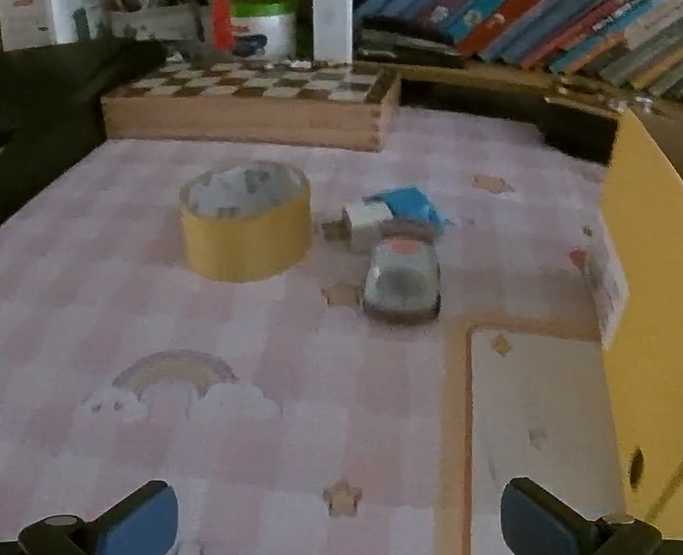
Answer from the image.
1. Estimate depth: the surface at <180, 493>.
Close to 23.0 cm.
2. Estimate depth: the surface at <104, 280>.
Close to 35.8 cm.
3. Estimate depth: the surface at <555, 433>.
Close to 25.8 cm.
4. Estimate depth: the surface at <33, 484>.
Close to 22.9 cm.
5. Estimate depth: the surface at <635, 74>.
Close to 63.7 cm.
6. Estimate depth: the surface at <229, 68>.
Close to 61.0 cm.
